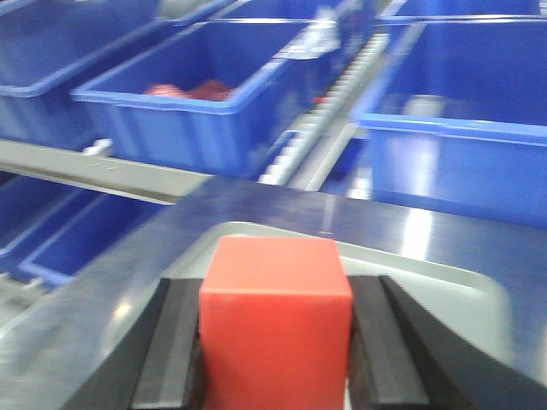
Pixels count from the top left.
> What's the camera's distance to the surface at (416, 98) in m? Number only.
0.897
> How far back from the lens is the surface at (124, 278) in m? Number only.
0.506
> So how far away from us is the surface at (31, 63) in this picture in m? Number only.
0.860
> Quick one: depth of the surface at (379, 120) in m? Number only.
0.552
